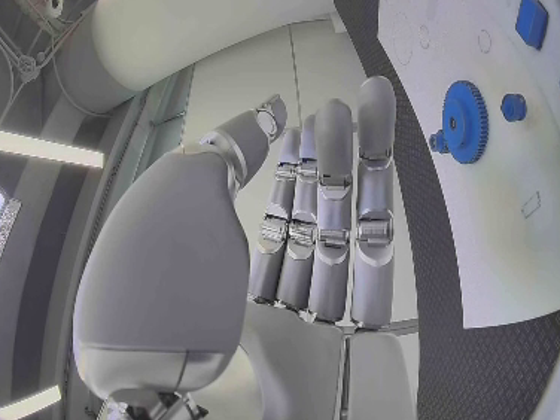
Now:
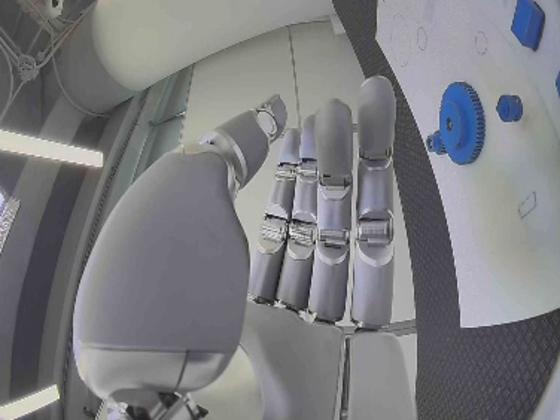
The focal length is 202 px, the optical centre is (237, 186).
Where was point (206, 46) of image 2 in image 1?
[206, 46]
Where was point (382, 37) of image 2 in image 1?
[383, 36]
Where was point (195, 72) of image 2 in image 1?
[196, 72]
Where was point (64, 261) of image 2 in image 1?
[65, 261]
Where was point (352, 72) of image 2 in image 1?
[353, 70]
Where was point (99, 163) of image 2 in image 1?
[98, 163]
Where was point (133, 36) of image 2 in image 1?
[133, 36]
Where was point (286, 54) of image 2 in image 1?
[287, 53]
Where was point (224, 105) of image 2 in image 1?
[224, 104]
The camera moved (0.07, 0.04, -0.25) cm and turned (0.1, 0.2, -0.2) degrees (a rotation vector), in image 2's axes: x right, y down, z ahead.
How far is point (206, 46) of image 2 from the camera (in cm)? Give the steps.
Match in image 1: (206, 46)
Lens distortion: too large to triangulate
Estimated depth: about 121.7 cm
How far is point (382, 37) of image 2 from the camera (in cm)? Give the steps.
Match in image 1: (383, 36)
Lens distortion: too large to triangulate
Estimated depth: about 24.6 cm
